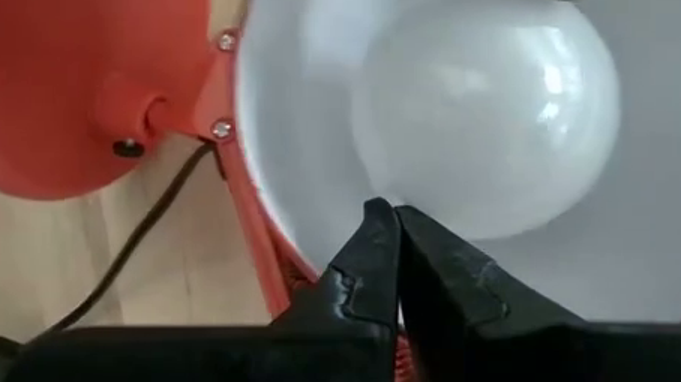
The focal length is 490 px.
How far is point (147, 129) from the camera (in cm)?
20.4
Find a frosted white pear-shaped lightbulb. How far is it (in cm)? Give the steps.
Pixel: (485, 95)
Edges: (373, 46), (604, 165)
Apparent size = √((604 - 373)² + (165 - 46)²) = 260 px
Real size ≈ 7.4 cm
Distance = focal length · real size / apparent size = 490 · 7.4 / 260 = 13.9 cm
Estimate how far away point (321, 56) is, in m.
0.138
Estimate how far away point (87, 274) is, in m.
0.251
